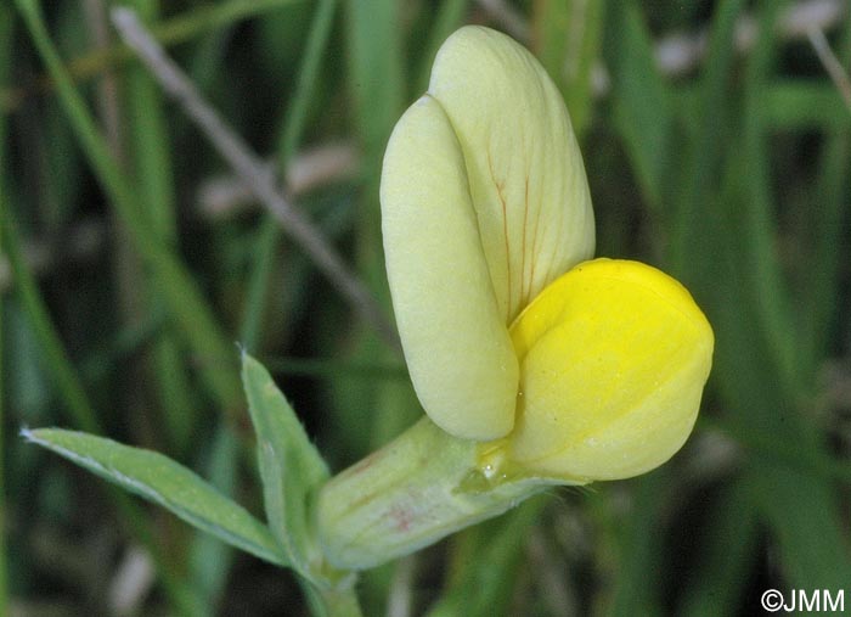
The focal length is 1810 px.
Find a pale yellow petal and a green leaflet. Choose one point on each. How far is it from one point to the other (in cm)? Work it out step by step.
Pale yellow petal: at (444, 280), depth ≈ 10.0 cm
Green leaflet: at (163, 487), depth ≈ 11.7 cm
Offset across the image ≈ 2.2 cm
Depth offset = 11.7 - 10.0 = 1.7 cm
Distance = √(offset across the image² + depth offset²) = √(2.2² + 1.7²) = 2.8 cm
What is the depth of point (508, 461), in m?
0.114
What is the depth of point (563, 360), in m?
0.110
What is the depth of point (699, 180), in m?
0.153
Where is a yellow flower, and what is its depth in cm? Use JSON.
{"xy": [516, 286], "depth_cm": 11.7}
